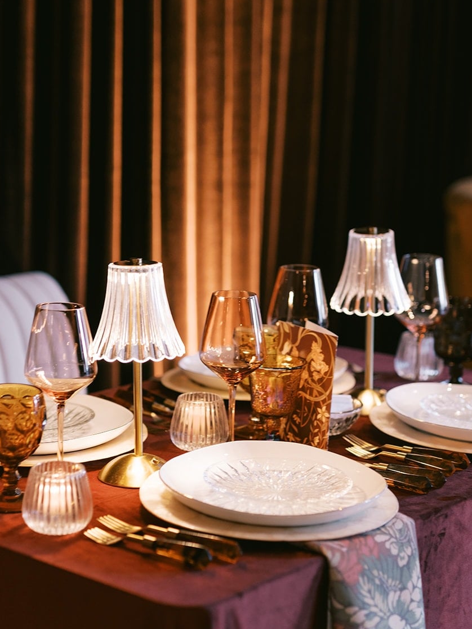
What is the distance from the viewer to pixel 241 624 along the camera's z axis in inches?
36.3

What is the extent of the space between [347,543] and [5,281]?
1.19m

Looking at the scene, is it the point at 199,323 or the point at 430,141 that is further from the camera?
the point at 430,141

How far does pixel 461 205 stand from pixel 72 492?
2.33 metres

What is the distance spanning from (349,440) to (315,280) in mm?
263

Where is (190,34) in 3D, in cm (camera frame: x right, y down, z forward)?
(-13, -79, 283)

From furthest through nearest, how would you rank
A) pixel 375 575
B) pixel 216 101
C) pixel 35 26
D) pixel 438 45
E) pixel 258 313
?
pixel 438 45 → pixel 216 101 → pixel 35 26 → pixel 258 313 → pixel 375 575

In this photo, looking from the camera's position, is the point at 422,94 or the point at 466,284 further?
the point at 422,94

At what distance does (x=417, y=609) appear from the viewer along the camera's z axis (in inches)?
42.4

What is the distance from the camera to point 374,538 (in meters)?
1.06

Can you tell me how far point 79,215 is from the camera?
97.1 inches

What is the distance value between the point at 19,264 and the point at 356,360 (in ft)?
2.93

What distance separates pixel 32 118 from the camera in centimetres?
236

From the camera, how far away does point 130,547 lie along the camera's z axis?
1041 mm

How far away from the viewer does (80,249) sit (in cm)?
249

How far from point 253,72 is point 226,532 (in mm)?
2200

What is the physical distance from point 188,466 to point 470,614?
41cm

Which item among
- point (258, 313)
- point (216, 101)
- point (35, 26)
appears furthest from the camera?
point (216, 101)

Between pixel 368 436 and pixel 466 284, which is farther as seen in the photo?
pixel 466 284

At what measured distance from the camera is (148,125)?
2.67 metres

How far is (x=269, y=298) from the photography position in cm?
335

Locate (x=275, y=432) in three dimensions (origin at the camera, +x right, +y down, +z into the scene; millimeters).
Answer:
(57, 170, 1416)

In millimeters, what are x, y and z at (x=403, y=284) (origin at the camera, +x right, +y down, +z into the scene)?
(282, -50, 1653)
